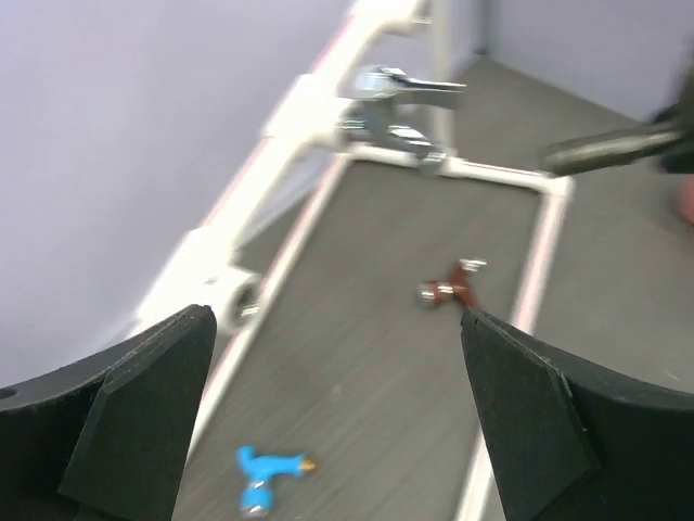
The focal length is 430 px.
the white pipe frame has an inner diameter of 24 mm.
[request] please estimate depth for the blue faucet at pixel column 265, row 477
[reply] 53.6 cm
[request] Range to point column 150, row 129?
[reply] 58.8 cm
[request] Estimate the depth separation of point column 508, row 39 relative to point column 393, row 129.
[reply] 58.4 cm
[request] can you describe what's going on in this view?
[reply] two dark gripper fingers reach in from the bottom over a grey surface with a white pipe frame. a shiny metal faucet is attached to the frame, and a blue tap and a reddish-brown fitting lie on the surface. a plain pale wall is behind it on the left, and a blurry metallic rod-like thing pokes in from the right.
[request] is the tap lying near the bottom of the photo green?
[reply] no, it's blue
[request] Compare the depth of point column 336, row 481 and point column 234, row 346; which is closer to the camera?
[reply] point column 336, row 481
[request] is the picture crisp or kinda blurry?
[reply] kinda blurry
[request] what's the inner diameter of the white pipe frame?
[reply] the white pipe frame's inner diameter is 24 mm.
